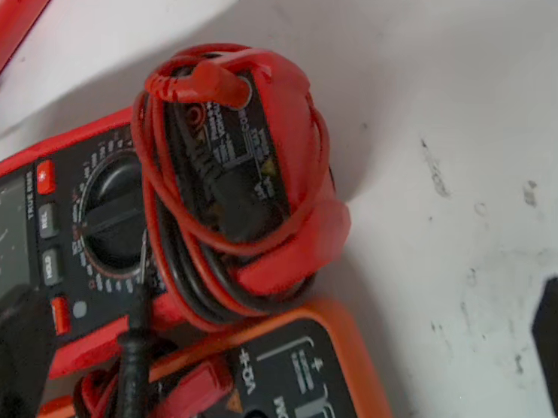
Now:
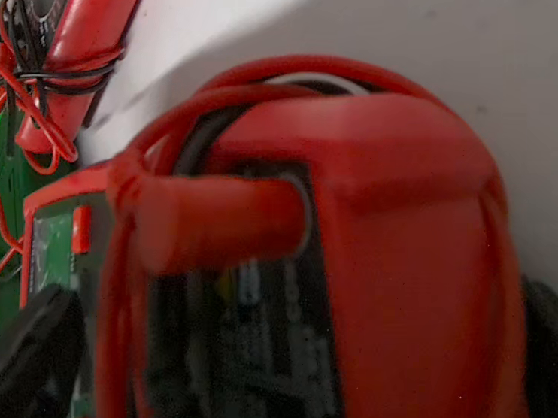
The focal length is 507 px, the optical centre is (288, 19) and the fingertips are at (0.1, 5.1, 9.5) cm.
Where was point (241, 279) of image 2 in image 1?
[213, 129]
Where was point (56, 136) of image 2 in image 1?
out of view
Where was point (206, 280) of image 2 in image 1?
[192, 135]
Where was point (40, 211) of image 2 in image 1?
out of view
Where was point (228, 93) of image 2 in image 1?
[185, 58]
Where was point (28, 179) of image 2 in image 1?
out of view
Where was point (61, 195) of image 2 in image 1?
[8, 170]
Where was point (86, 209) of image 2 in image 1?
[49, 162]
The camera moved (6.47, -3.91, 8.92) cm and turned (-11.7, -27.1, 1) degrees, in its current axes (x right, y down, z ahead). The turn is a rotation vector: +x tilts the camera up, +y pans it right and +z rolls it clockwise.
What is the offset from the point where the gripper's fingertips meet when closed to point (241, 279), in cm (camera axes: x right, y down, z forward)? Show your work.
In image 1: (213, 129)
Lens distortion: small
Corrected for the turn = (213, 129) rotated by (11.7, 27.1, -1) degrees = (460, 23)
Parallax in y = 23 - 279 = -256 px
Pixels from centre = 23 - 19 = 4 px
Depth = (focal length * move down - pixels from centre * move ahead) / parallax = (507 * (-3.91) - 4 * 8.92) / (-256) = (-1982.37 - 35.68) / (-256) = -2018.05 / (-256) = 7.9 cm
Right of the camera ≈ -0.7 cm
Down from the camera ≈ 3.8 cm
From the fingertips = (right, down, depth) - fingertips = (-0.7, 3.8, 7.9) - (0.1, 5.1, 9.5) = (-0.8, -1.3, -1.6) cm
Would closing now pinch that exact spot? no
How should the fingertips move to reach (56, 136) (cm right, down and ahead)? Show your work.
In image 1: out of view, so can't triangulate
Depth ≈ 22.7 cm
Right of the camera ≈ -10.5 cm
Down from the camera ≈ 4.9 cm
From the fingertips = (right, down, depth) - fingertips = (-10.5, 4.9, 22.7) - (0.1, 5.1, 9.5) = (-10.6, -0.2, 13.2) cm
Would closing now pinch that exact spot? no
